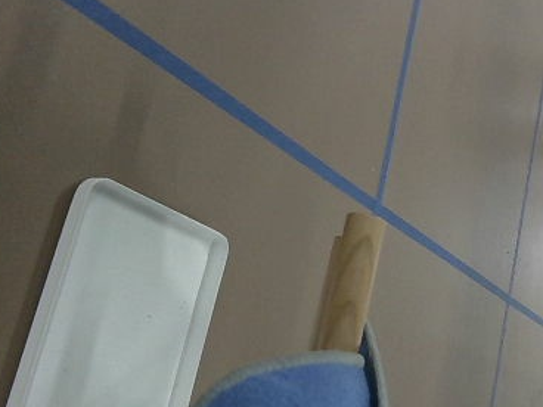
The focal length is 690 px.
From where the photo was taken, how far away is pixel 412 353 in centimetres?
62.9

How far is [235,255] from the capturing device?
406 mm

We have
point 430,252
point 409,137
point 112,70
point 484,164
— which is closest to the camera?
point 112,70

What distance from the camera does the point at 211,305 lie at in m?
0.378

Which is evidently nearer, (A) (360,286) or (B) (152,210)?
(A) (360,286)

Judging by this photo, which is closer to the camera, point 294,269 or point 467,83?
point 294,269

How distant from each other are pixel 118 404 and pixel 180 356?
46 millimetres

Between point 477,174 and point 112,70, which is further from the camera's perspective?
point 477,174

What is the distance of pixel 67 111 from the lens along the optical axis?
302mm

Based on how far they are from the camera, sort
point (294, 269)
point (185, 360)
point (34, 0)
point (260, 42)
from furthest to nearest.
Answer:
point (294, 269) > point (260, 42) > point (185, 360) > point (34, 0)

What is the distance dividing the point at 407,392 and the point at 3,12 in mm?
493

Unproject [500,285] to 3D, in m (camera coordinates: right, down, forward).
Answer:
(0.279, 0.100, 0.837)

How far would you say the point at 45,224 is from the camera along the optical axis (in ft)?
0.969

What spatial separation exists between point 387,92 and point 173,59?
248 millimetres

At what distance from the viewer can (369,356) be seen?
24.6 cm

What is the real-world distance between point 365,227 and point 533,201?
74.5cm

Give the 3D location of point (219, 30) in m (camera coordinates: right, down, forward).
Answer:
(-0.029, -0.096, 0.381)

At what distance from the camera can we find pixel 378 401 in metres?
0.225

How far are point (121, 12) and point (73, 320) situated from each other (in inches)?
5.72

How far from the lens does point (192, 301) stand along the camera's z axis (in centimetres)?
37.6

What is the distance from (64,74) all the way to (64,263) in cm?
8.3

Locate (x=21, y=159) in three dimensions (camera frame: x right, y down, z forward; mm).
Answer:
(-104, -18, 284)

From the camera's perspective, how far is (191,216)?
373 millimetres
